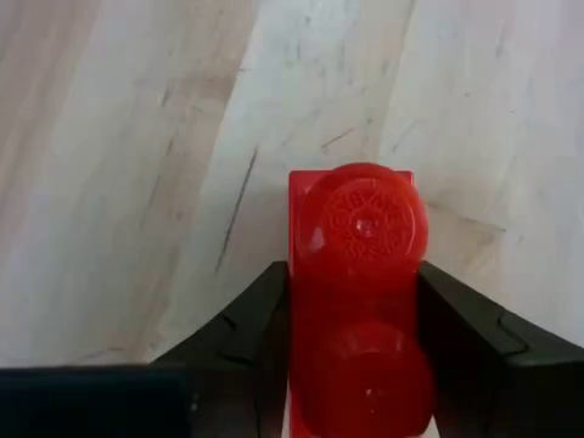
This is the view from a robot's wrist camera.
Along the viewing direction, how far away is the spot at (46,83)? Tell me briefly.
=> Around 11.0 centimeters.
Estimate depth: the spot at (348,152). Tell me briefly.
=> Depth: 11.0 centimeters.
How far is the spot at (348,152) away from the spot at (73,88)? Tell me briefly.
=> Roughly 7.7 centimeters in a straight line.
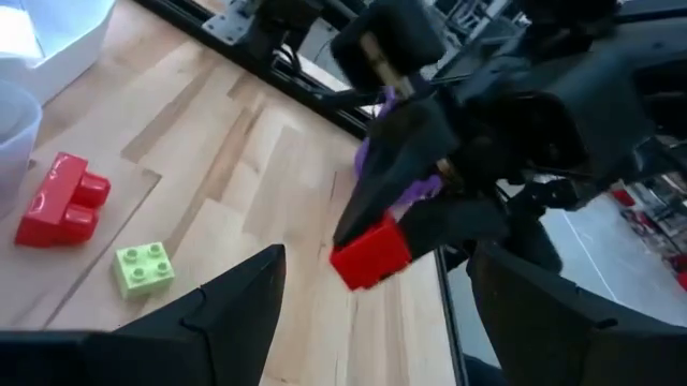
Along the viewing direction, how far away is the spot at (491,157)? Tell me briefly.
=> Around 18.5 centimeters.
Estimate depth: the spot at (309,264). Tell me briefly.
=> Depth: 36.8 centimeters.
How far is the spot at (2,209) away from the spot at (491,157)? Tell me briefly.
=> Roughly 31.5 centimeters in a straight line.
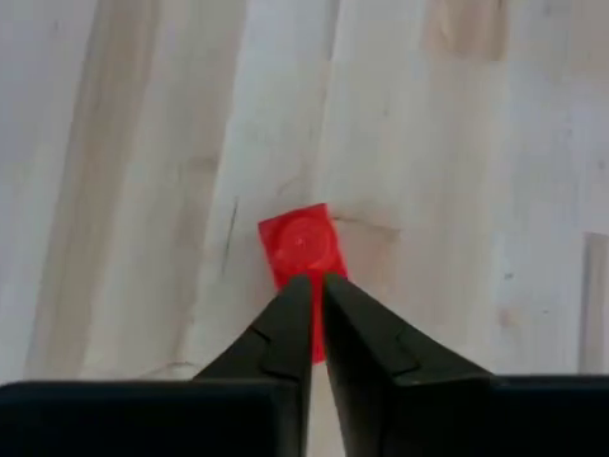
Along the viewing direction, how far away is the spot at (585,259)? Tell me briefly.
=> Around 19.9 centimeters.
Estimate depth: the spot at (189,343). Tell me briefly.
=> Depth: 18.6 centimeters.
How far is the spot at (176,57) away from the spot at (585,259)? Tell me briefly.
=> Roughly 22.1 centimeters in a straight line.
